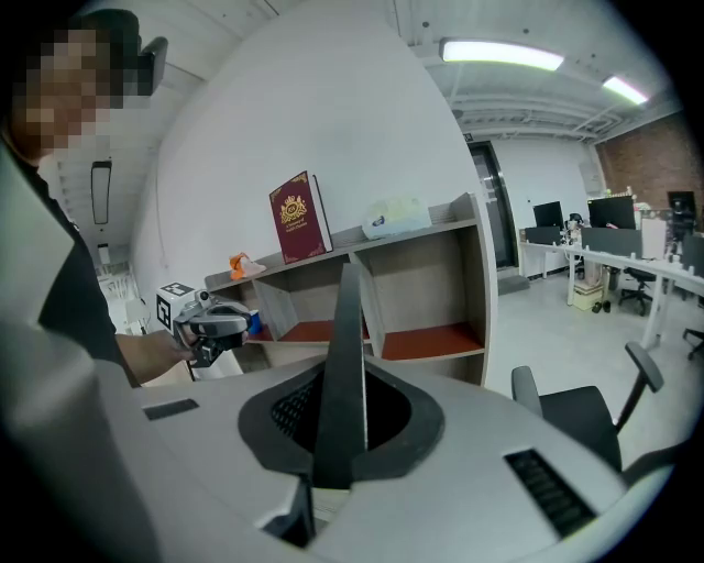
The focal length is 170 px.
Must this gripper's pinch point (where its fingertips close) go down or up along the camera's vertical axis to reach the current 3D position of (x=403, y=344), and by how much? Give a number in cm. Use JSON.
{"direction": "down", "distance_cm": 13.0}

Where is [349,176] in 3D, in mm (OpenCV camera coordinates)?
(-1, -277, 418)

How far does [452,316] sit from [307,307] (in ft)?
1.530

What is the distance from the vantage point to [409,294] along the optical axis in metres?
0.451

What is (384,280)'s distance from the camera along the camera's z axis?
1.529 ft

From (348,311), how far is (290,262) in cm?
39.5

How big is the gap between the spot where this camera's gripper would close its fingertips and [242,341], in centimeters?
27.7

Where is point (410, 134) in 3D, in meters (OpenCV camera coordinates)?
(0.161, -0.375, 0.343)

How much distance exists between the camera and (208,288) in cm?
54.2

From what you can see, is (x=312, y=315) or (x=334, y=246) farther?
(x=312, y=315)

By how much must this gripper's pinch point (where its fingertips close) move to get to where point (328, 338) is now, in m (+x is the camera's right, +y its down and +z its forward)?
(-0.051, 0.113, 0.325)

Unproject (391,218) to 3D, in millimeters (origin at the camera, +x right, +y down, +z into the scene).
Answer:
(81, -116, 312)

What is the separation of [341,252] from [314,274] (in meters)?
0.219

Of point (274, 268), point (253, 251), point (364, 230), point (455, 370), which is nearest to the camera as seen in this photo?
point (364, 230)

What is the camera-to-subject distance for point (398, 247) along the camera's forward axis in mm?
432

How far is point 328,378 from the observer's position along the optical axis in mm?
67

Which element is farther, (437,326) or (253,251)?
(253,251)

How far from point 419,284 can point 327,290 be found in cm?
28.1

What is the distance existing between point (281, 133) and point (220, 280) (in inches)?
24.14

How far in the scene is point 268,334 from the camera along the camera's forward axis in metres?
0.530

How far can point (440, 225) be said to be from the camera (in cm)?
27.4

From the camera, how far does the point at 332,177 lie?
1.416 feet

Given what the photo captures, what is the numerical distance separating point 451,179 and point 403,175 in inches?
4.88

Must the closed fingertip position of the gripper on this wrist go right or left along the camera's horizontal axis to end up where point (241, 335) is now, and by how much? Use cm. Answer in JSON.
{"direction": "left", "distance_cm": 19.9}

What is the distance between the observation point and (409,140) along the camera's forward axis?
348 millimetres

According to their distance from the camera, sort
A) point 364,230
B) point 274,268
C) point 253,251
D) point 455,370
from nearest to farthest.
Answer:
1. point 364,230
2. point 274,268
3. point 455,370
4. point 253,251

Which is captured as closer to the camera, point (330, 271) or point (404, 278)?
point (404, 278)
